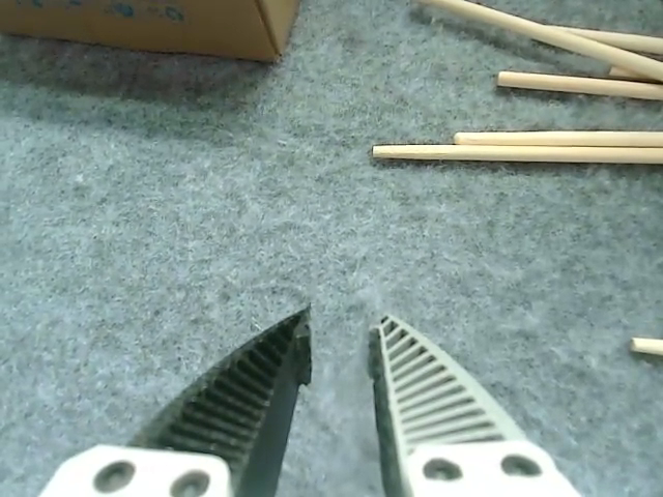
Less than 110 mm from the camera: is that where the spot at <19, 29> is? True or false?
Answer:
False.
Verify: the spot at <148, 200> has smaller depth from the camera than the spot at <408, 303>. True or false?
Answer:
False.
quick q: the spot at <598, 407> under 100 mm from the cam? True or false?
Answer:
False.
Find the real distance, not the image one, between the spot at <408, 303> and the spot at <461, 105>. Reply in plain English.
Answer:
Around 82 mm, point to point.
which one is more distant the spot at <470, 38> or the spot at <502, 308>
Reply in plain English.
Answer:
It's the spot at <470, 38>.
Compute the norm of the vector from the spot at <470, 38> to the spot at <502, 308>. Reply in plain English.
Answer:
About 112 mm apart.
